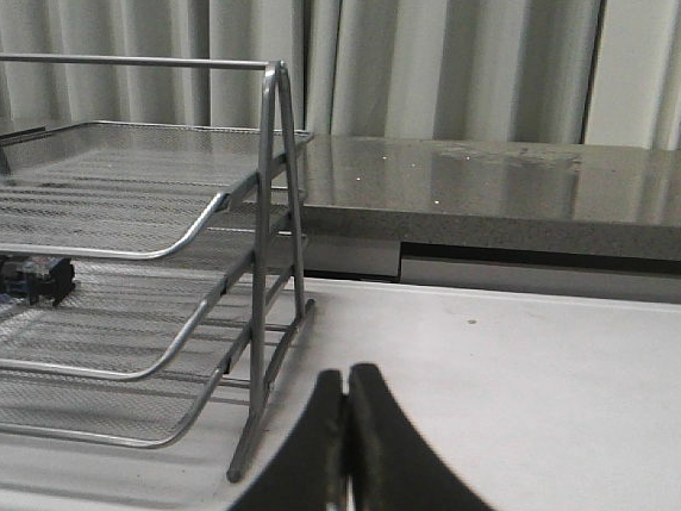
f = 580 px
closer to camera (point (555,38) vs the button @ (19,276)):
the button @ (19,276)
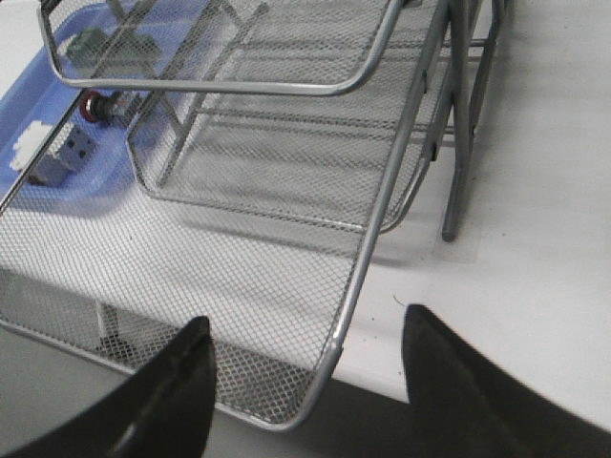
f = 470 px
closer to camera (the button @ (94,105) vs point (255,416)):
point (255,416)
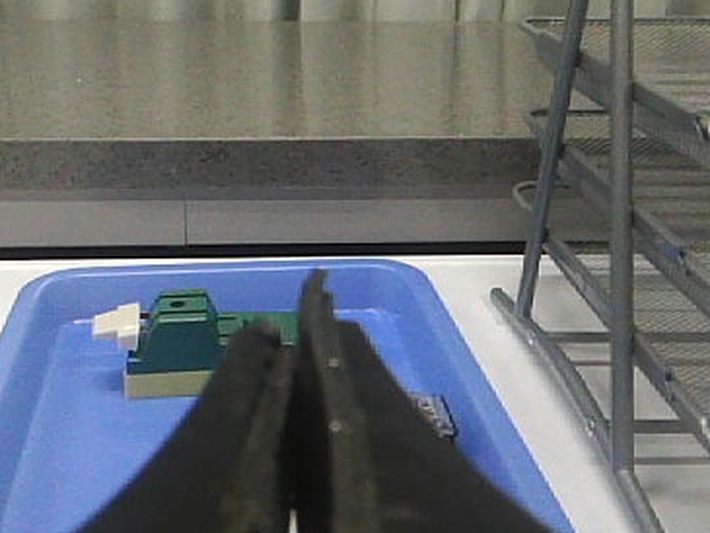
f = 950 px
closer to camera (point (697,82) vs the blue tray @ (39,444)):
the blue tray @ (39,444)
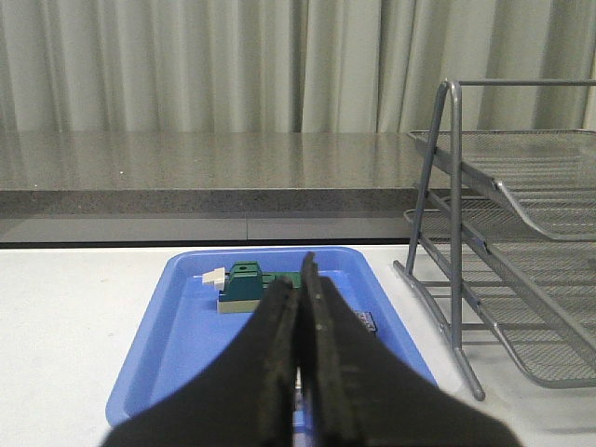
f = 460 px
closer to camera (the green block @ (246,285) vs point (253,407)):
point (253,407)
